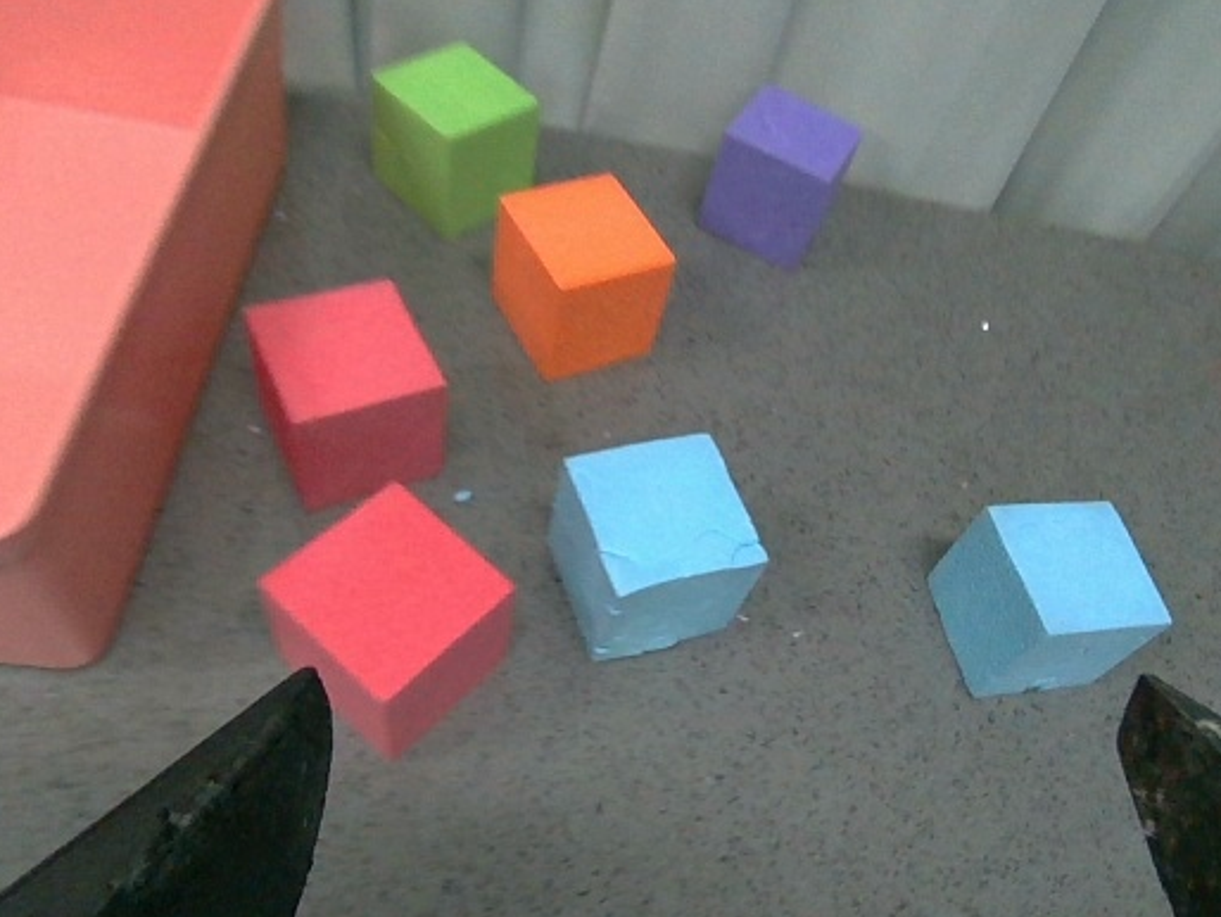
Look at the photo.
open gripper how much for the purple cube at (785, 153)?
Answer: around 64 millimeters
